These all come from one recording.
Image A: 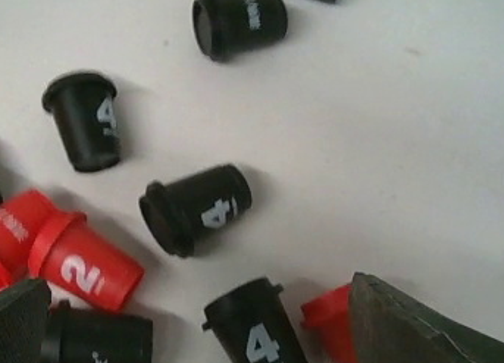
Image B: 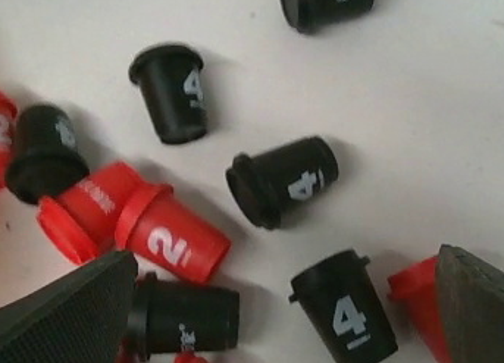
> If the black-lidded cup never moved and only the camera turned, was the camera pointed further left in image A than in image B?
No.
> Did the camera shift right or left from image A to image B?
Left.
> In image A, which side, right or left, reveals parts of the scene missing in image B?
Right.
